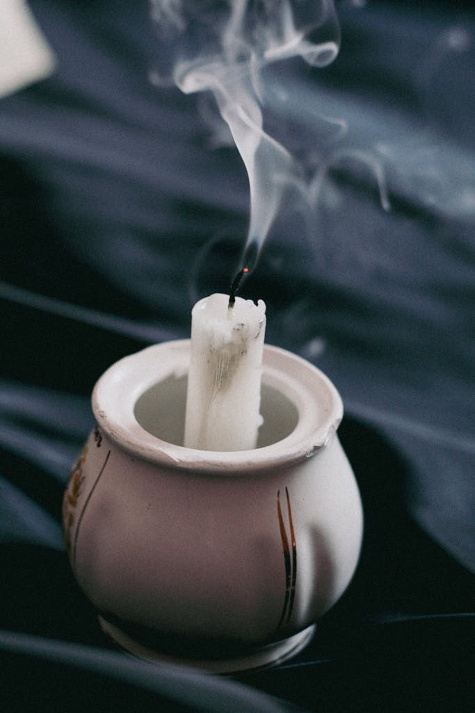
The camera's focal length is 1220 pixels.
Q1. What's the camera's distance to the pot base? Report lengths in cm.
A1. About 37.3cm.

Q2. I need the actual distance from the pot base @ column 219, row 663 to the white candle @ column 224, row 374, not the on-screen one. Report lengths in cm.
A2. About 8.9cm.

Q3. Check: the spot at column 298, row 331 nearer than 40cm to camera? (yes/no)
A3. No.

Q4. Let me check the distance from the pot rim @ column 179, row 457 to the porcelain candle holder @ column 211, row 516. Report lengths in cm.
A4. About 2.0cm.

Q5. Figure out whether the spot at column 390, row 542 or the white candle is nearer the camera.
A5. The white candle.

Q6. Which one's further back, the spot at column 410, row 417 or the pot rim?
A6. The spot at column 410, row 417.

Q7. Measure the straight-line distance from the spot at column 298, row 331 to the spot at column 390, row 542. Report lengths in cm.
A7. About 12.9cm.

